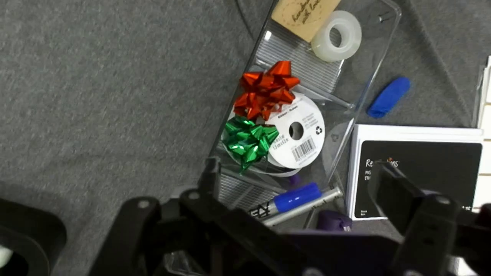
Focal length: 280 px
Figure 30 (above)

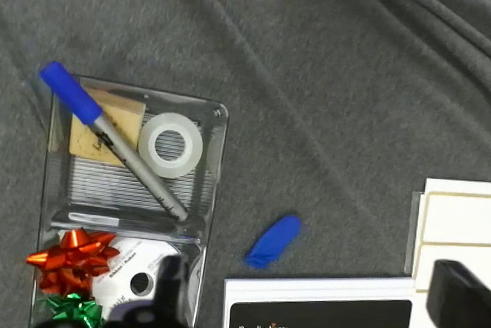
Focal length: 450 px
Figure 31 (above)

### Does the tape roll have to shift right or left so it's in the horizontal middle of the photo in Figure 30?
Left.

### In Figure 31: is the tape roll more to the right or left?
Left.

